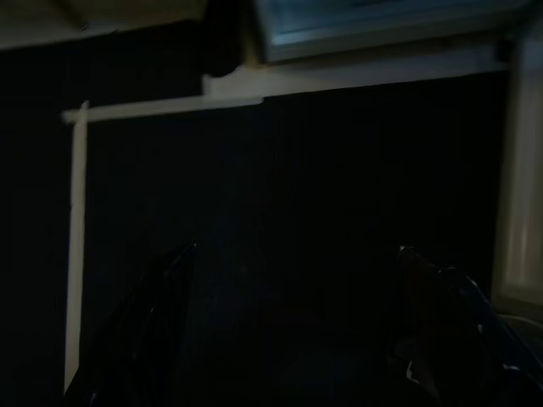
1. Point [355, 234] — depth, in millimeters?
around 605 mm
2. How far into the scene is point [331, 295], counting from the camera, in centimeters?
around 59.8 cm
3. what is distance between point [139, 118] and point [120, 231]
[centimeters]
around 22.1 cm
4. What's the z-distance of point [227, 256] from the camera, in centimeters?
around 62.3 cm
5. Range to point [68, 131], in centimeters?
around 67.9 cm
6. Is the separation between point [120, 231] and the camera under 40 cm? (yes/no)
no
